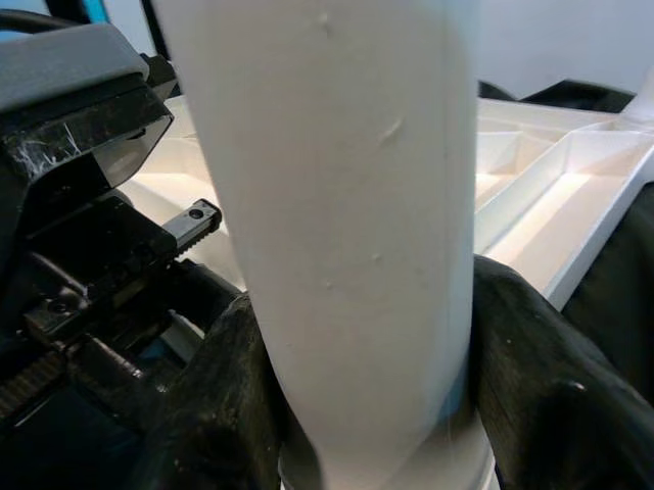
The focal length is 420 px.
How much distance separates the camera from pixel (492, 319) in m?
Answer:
0.063
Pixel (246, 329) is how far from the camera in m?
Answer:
0.067
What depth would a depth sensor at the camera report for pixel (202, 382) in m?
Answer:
0.058
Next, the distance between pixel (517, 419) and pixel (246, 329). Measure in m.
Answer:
0.042
